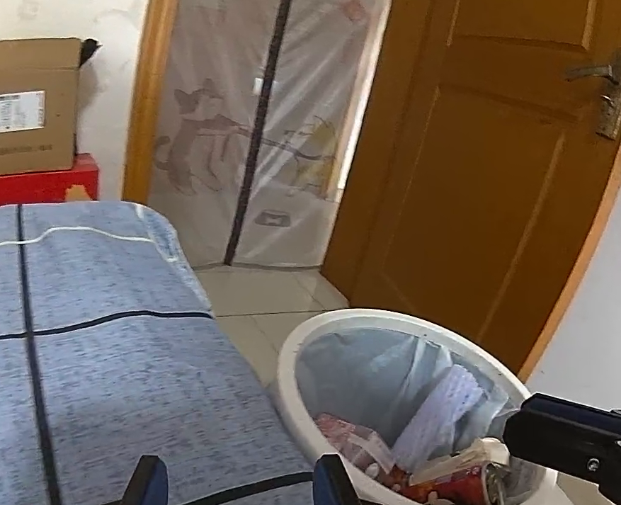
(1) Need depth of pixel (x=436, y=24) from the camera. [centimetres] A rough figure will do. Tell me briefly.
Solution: That's 118 cm.
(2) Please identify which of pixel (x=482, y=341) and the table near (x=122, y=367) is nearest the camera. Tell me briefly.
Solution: Looks like the table near (x=122, y=367).
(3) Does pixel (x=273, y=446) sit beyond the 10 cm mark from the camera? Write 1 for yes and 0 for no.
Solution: 1
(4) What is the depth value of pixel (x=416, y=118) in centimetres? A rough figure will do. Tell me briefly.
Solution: It's roughly 127 cm from the lens.
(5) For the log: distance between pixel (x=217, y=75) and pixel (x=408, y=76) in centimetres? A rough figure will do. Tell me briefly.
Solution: It comes to 60 cm.
